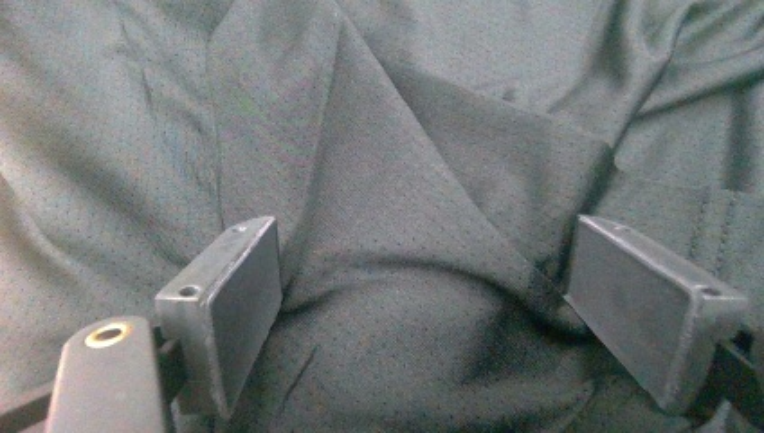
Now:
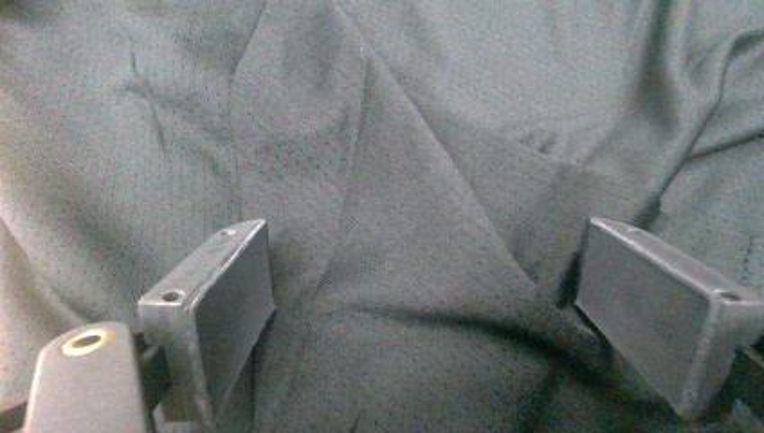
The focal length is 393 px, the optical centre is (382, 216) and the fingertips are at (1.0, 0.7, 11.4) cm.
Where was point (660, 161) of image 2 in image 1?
[613, 120]
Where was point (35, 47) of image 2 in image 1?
[30, 15]
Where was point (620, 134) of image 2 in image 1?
[577, 95]
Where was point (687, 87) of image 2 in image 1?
[641, 49]
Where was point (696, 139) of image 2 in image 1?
[645, 100]
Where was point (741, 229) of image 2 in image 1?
[691, 182]
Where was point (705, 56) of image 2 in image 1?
[661, 22]
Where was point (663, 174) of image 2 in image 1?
[616, 130]
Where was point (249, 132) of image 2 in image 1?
[227, 91]
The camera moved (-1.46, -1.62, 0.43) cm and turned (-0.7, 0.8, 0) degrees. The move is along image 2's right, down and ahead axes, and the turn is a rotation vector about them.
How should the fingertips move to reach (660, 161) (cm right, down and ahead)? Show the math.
Same point in image 1: (613, 120)
Lens distortion: small
Without the rotation = (613, 120) rotated by (0.7, -0.8, 0) degrees = (606, 116)
Parallax in x = 606 − 660 = -54 px
Pixels from centre = 606 − 382 = 224 px
Depth = (focal length × move right − pixels from centre × move ahead) / parallax = (393 × (-1.46) − 224 × 0.43) / (-54) = (-573.78 − 96.32) / (-54) = -670.1 / (-54) = 12.4 cm
Right of the camera = (x − centre x) × depth / focal length = (660 − 382) × 12.4 / 393 = 8.8 cm
Down from the camera = (y − centre y) × depth / focal length = (161 − 216) × 12.4 / 393 = -1.7 cm
Offset = (right, down, depth) − fingertips = (8.8, -1.7, 12.4) − (1.0, 0.7, 11.4) = (7.8, -2.4, 1.0) cm
Between the fingers? no
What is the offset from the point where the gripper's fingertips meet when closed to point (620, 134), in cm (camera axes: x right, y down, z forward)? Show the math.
Same point in image 1: (577, 95)
Lens distortion: small
Without the rotation = (577, 95) rotated by (0.7, -0.8, 0) degrees = (571, 91)
Parallax in x = 571 − 620 = -49 px
Pixels from centre = 571 − 382 = 189 px
Depth = (focal length × move right − pixels from centre × move ahead) / parallax = (393 × (-1.46) − 189 × 0.43) / (-49) = (-573.78 − 81.27) / (-49) = -655.05 / (-49) = 13.4 cm
Right of the camera = (x − centre x) × depth / focal length = (620 − 382) × 13.4 / 393 = 8.1 cm
Down from the camera = (y − centre y) × depth / focal length = (134 − 216) × 13.4 / 393 = -2.8 cm
Offset = (right, down, depth) − fingertips = (8.1, -2.8, 13.4) − (1.0, 0.7, 11.4) = (7.1, -3.5, 2.0) cm
Between the fingers? no
